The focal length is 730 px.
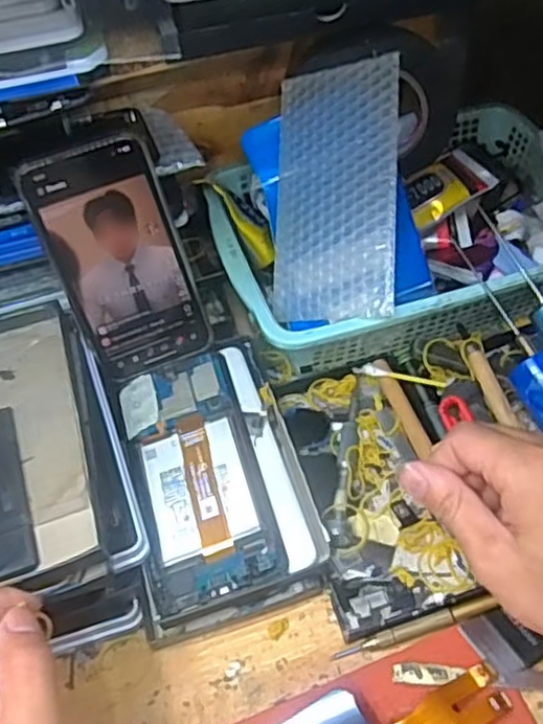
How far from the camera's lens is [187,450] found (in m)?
0.44

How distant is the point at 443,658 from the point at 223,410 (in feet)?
0.62

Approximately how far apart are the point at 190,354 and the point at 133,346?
0.04m

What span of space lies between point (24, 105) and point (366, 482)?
11.78 inches

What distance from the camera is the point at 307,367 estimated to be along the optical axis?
497 millimetres

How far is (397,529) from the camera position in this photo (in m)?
0.43

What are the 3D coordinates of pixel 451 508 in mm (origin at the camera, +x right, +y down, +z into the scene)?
(87, 71, 352)

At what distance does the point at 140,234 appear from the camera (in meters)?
0.44

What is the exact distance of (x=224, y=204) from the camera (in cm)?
51.3

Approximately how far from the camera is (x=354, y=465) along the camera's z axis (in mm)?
456

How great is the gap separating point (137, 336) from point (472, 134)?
327 mm

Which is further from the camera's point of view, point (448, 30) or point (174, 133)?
point (448, 30)

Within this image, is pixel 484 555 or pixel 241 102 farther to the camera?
pixel 241 102

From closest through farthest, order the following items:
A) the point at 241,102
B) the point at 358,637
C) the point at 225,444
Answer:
the point at 358,637 < the point at 225,444 < the point at 241,102

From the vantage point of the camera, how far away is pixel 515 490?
1.076 ft

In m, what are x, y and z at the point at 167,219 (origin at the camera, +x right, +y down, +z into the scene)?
(-0.063, -0.088, 0.447)

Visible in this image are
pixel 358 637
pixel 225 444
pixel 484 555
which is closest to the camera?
pixel 484 555

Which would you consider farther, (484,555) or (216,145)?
(216,145)

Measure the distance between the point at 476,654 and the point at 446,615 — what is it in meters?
0.02

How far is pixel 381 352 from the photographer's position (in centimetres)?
49.9

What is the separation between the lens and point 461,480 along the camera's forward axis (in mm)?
360

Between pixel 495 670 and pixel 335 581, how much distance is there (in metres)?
0.10

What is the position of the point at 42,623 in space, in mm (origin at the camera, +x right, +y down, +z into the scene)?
(-102, 117, 336)
